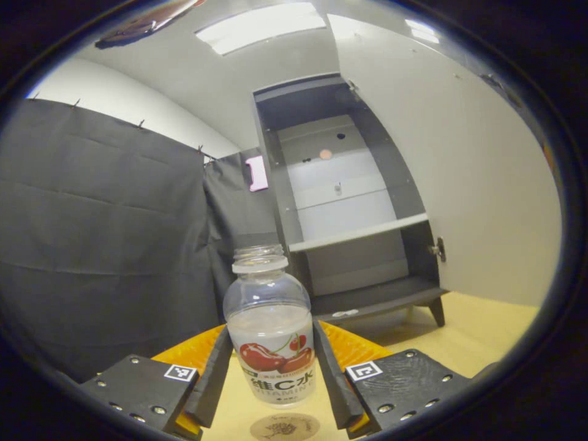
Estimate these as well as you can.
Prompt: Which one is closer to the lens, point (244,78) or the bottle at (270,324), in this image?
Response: The bottle at (270,324) sits closer.

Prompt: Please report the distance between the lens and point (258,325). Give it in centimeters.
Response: I'd say 10.5cm.

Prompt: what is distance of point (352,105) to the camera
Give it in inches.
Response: The camera is 26.7in from point (352,105).

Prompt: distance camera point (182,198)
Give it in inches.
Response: 46.8in from the camera.

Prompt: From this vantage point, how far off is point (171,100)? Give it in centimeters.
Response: I'd say 175.4cm.

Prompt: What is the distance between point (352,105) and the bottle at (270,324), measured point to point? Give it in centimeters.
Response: They're about 89.4cm apart.

